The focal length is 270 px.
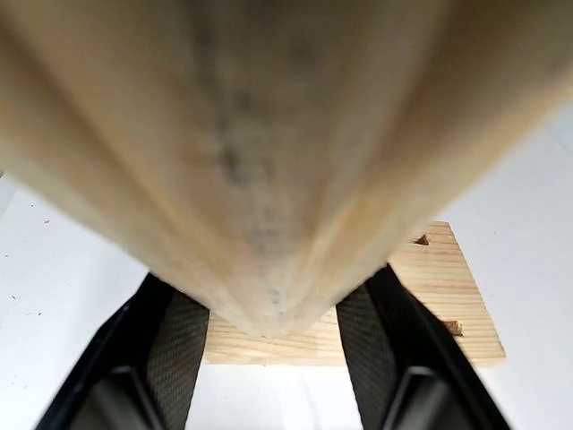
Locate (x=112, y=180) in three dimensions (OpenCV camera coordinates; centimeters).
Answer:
(-3.2, -1.0, 5.3)

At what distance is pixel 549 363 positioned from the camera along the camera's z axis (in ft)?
0.706

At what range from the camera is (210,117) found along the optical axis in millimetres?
48

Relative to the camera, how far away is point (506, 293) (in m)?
0.246

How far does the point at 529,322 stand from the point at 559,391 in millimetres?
54

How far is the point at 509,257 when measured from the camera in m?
0.268

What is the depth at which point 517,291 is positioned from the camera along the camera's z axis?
0.815 ft

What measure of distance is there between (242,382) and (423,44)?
20.1 centimetres

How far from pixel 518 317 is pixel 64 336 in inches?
14.20

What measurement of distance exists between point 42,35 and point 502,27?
0.253ft

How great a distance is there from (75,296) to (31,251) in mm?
60

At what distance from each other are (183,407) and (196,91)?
0.074 meters

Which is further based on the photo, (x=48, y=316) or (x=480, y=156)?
(x=48, y=316)

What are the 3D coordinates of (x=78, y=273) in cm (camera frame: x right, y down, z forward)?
(-15.8, 3.3, 21.5)

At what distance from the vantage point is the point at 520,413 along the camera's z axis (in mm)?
193

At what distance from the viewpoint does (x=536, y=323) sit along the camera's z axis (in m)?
0.233

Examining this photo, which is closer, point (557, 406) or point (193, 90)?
point (193, 90)

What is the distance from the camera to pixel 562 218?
30.5 centimetres

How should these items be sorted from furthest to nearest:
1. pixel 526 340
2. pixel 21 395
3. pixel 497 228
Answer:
pixel 497 228, pixel 526 340, pixel 21 395

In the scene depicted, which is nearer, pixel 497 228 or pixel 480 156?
pixel 480 156

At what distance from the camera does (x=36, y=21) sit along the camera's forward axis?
4.5 cm

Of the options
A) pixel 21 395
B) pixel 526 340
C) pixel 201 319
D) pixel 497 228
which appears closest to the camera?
pixel 201 319

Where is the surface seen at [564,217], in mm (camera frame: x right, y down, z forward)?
(326, -16, 306)
